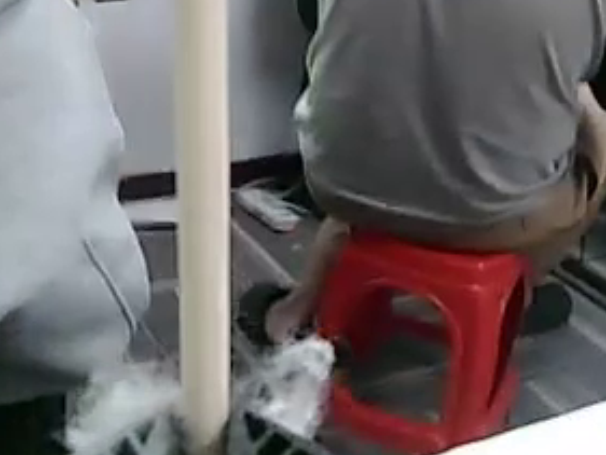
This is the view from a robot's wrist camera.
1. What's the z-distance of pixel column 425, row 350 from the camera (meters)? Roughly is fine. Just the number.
1.78
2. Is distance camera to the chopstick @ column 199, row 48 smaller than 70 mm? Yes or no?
No.
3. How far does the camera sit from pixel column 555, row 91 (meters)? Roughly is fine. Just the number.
1.25
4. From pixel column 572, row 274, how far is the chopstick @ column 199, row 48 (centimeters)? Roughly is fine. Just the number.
208
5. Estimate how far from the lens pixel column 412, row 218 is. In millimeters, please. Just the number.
1364
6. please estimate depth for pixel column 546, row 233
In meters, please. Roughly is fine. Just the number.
1.40
